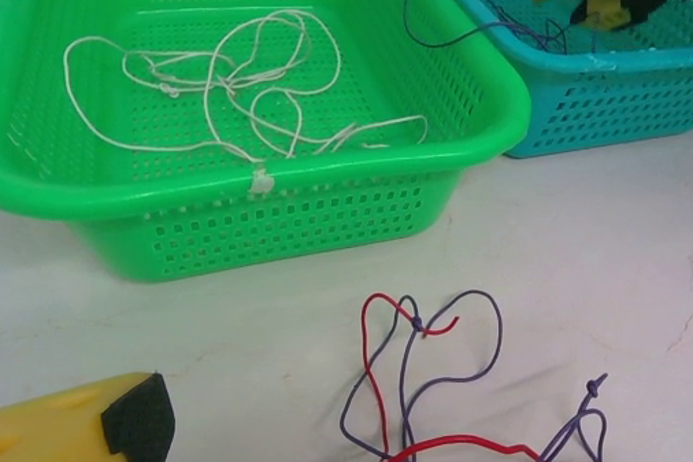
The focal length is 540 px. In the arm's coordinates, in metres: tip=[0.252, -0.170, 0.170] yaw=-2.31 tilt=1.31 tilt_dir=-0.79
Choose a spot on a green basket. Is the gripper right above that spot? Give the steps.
Green basket: pixel (306, 220)
Going straight down, the gripper lands: below the image
Error right in the image ~ -0.048 m
Error up in the image ~ 0.150 m
Image right, in the arm's axes = (cos(yaw), sin(yaw)) = (cos(-2.31), sin(-2.31)) = (-0.674, -0.739)
Image up, in the arm's axes = (-sin(yaw), cos(yaw)) = (0.739, -0.674)
Move = error right * image right + error up * image up = -0.048 * (-0.674, -0.739) + 0.150 * (0.739, -0.674) = (0.143, -0.066) m
Goal = tip + move = (0.252, -0.170) + (0.143, -0.066) = (0.395, -0.236) m
Length of the move = sqrt(0.143**2 + (-0.066)**2) = 0.157 m
Lined up (within 0.02 m)? 0.157 >= 0.02, so no
